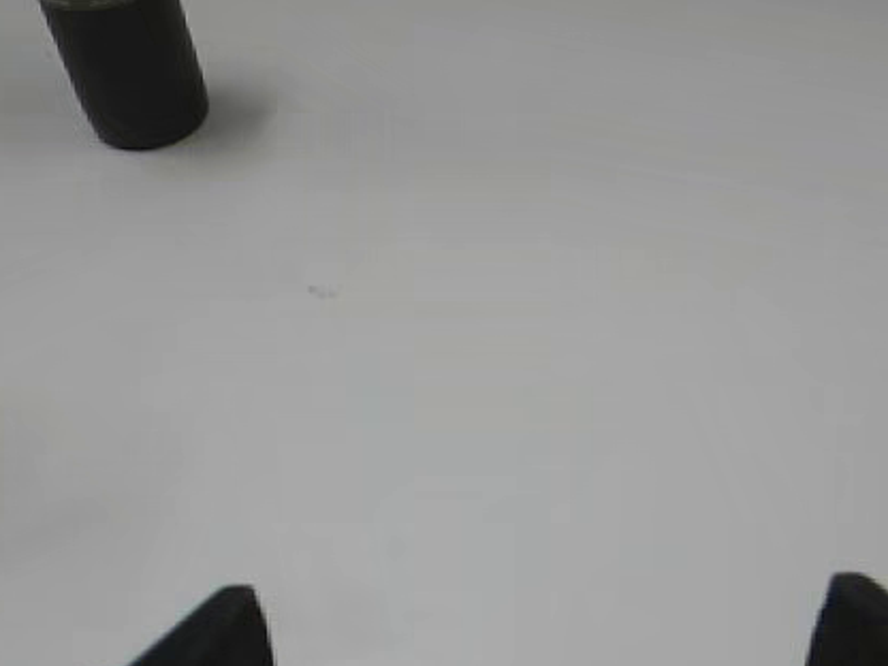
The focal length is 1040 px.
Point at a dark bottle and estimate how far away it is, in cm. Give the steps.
Position in the image: (127, 58)
Edge pixels: (67, 72), (188, 32)
Span in the image = √((188 − 67)² + (72 − 32)²) = 127 px
Physical span ≈ 5.7 cm
Distance = focal length × physical span ÷ span in the image = 1040 × 5.7 ÷ 127 = 46.7 cm
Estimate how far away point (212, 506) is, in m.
0.381
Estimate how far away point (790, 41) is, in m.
0.560
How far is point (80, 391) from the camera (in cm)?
41.5
